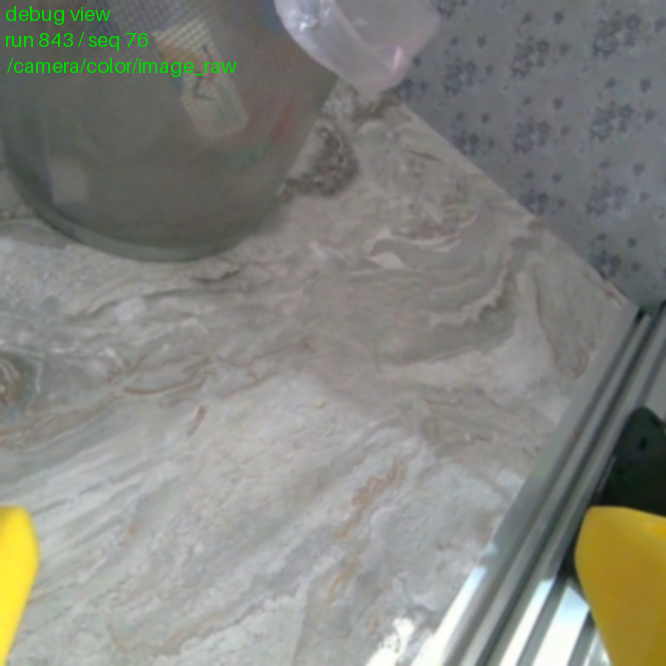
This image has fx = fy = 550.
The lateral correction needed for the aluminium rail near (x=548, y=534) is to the right.
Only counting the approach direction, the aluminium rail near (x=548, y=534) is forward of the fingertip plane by 0.230 meters.
